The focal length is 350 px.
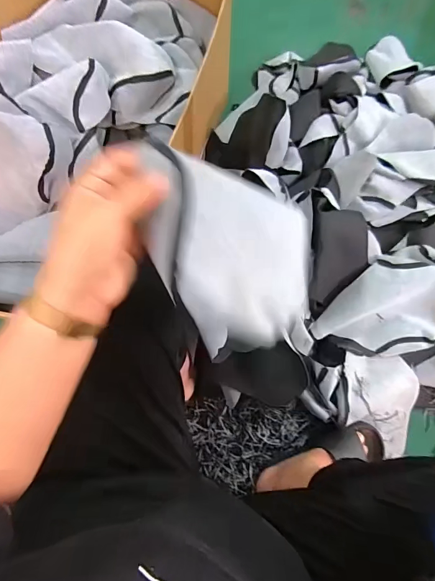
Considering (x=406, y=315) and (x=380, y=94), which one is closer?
(x=406, y=315)

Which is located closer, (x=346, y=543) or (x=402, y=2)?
(x=346, y=543)

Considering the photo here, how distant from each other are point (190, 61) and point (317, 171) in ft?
1.193

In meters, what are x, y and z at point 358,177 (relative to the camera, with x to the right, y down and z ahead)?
(0.278, -0.222, 0.683)

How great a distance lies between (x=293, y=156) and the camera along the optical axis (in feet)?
2.429

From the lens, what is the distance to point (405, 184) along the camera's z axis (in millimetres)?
709

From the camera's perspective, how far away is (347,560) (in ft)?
1.131

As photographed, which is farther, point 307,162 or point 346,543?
point 307,162

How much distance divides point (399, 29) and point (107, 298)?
1.240 metres

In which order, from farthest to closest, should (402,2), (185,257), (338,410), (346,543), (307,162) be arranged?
(402,2) → (307,162) → (338,410) → (346,543) → (185,257)

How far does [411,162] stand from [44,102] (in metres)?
0.715

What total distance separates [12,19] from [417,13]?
1.092m

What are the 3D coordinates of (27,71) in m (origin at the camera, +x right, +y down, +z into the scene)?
(-0.337, -0.386, 0.612)

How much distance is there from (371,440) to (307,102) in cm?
74.2

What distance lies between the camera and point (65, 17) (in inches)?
27.85

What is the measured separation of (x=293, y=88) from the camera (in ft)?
2.965

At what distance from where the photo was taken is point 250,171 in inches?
27.99

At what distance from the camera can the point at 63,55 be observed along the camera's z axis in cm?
69.5

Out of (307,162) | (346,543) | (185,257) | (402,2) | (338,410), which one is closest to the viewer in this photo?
(185,257)

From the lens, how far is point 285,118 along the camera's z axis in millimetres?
717

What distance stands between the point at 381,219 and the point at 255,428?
1.618 feet

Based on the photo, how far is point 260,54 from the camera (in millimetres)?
977

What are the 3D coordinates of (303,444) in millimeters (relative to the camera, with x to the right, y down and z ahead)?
(174, 311, 701)
